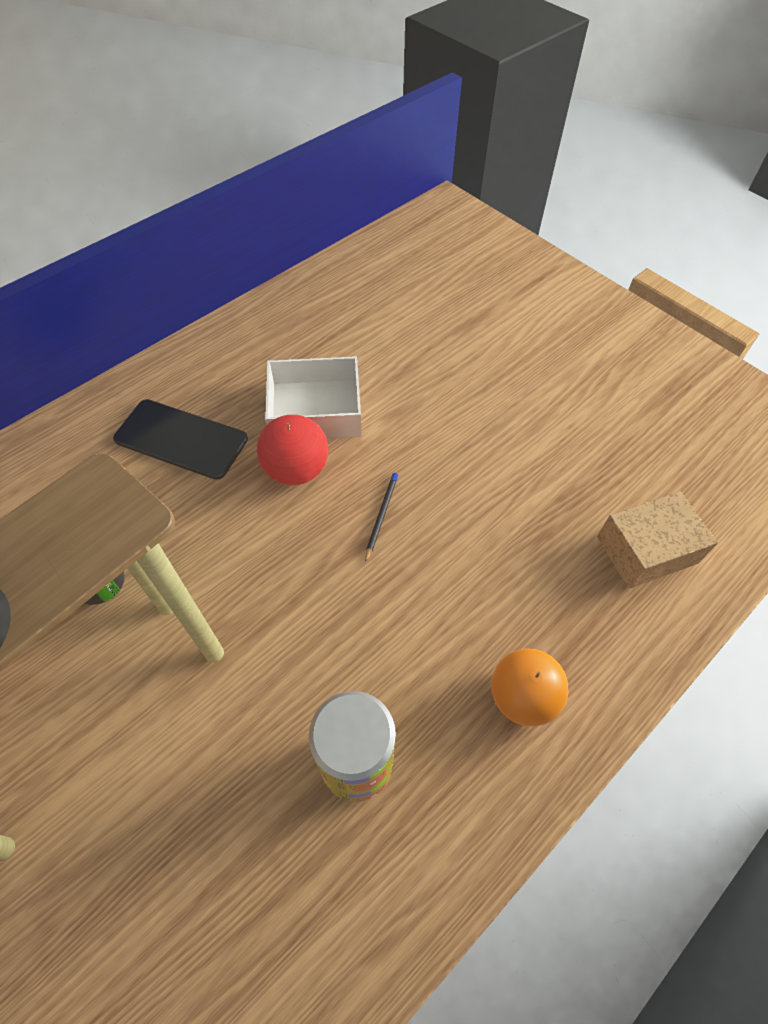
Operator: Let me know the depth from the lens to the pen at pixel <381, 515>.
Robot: approx. 71.9 cm
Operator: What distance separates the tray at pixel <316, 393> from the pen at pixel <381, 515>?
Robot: approx. 20.2 cm
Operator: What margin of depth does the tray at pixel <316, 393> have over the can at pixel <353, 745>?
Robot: approx. 33.8 cm
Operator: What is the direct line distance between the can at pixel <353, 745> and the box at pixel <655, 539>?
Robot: approx. 37.9 cm
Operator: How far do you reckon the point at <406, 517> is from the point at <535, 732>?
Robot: approx. 26.3 cm
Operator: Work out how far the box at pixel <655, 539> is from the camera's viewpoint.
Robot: approx. 65.8 cm
